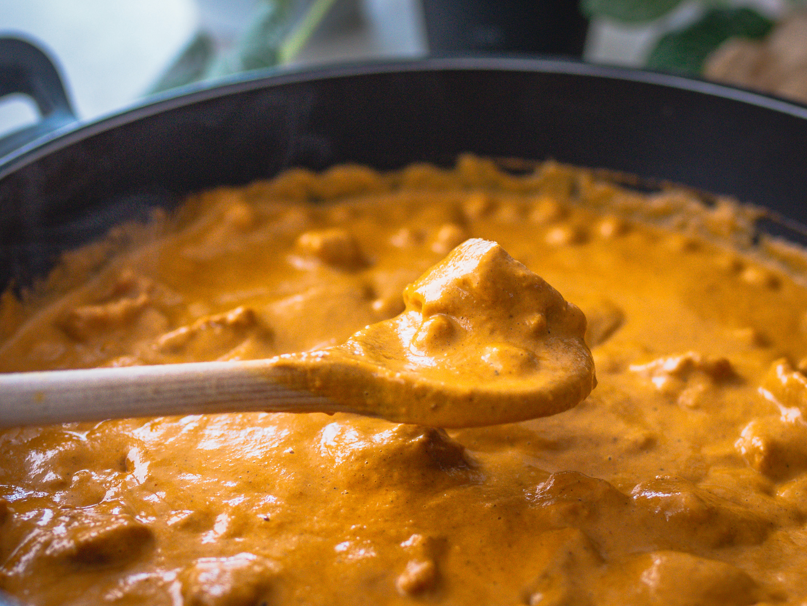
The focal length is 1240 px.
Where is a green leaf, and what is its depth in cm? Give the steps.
Position in the image: (705, 39)
Edges: (646, 64), (762, 15)
Span in the image = sqrt((762 - 646)**2 + (64 - 15)**2) = 126 px
Physical span ~ 5.5 cm
Distance from the camera = focal length * physical span / span in the image = 1240 * 5.5 / 126 = 54.1 cm
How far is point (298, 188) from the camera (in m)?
0.48
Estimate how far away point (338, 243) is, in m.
0.44
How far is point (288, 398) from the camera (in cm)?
32.8
